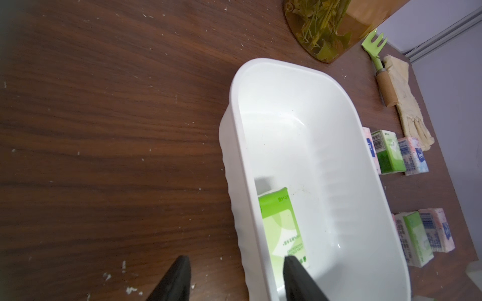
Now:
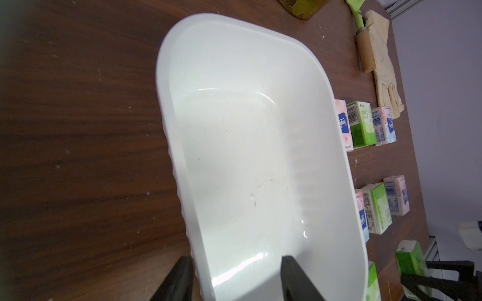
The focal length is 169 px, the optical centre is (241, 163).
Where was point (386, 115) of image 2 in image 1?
[414, 145]
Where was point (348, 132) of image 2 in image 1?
[375, 157]
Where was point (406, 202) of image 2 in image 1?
[449, 238]
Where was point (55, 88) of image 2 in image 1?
[149, 106]
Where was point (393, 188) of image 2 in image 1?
[431, 220]
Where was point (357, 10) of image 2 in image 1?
[375, 55]
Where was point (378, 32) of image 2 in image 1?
[398, 73]
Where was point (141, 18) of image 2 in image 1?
[205, 63]
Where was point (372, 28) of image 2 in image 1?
[392, 70]
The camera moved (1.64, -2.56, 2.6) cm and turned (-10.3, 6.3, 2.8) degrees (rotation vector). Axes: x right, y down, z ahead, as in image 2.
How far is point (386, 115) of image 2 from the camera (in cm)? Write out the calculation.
Same point in image 1: (414, 145)
Lens distortion: small
Corrected for the turn = (414, 145) rotated by (10.3, -6.3, -2.8) degrees = (384, 109)
Parallax in y = 109 − 115 = -6 px, too small to triangulate
Estimated depth ≈ 35.6 cm
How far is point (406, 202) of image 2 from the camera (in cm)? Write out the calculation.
Same point in image 1: (449, 238)
Lens distortion: small, but non-square pixels can throw off triangulation
Estimated depth ≈ 36.7 cm
